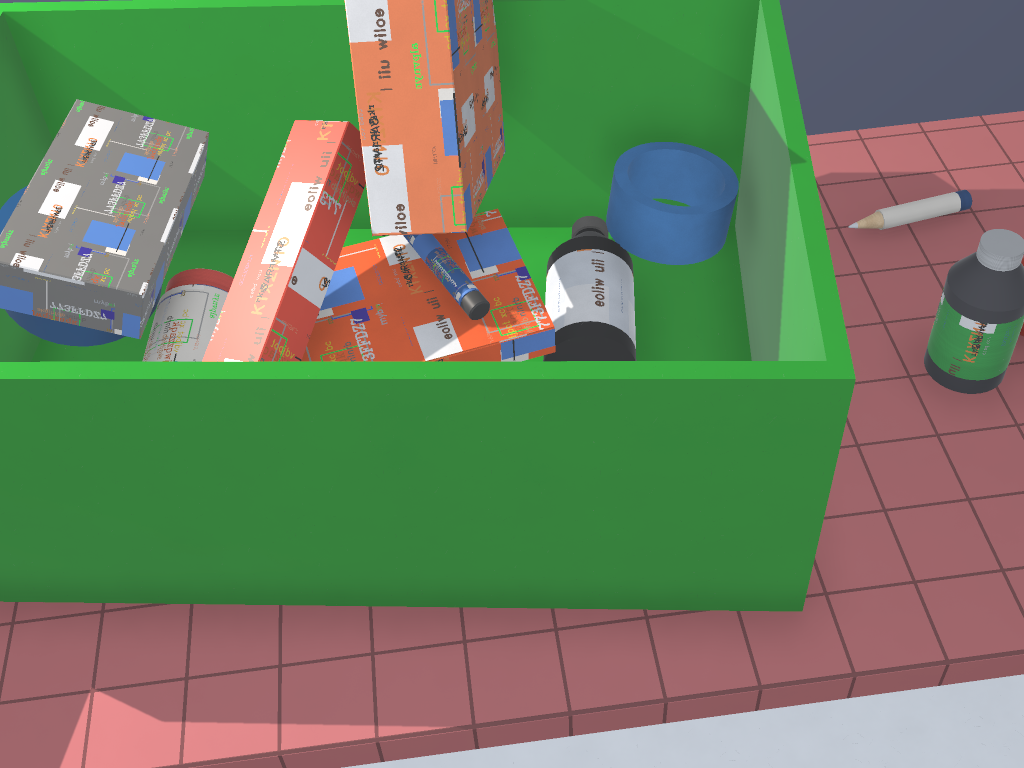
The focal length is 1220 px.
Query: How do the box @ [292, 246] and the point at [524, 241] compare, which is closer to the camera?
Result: The box @ [292, 246].
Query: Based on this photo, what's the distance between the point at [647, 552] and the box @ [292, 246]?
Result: Approx. 0.287 metres.
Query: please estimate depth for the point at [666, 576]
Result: Approx. 0.770 metres.
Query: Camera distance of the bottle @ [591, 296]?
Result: Approx. 0.901 metres.
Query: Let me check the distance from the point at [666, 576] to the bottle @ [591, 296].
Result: Approx. 0.231 metres.
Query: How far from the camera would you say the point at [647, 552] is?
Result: Approx. 0.752 metres.
